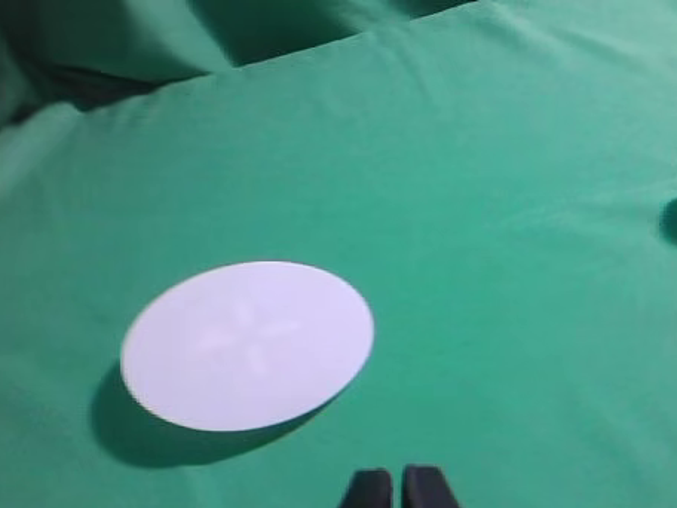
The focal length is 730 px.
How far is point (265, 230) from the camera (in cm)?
43.7
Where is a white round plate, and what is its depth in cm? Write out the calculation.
Position in the image: (248, 345)
Opposite edges: (123, 346), (371, 346)
Size in pixels = 371 - 123 = 248 px
Actual size ≈ 11.9 cm
Distance from the camera = focal length · actual size / size in pixels = 730 · 11.9 / 248 = 35.0 cm
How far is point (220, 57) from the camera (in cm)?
68.2
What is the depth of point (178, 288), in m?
0.38
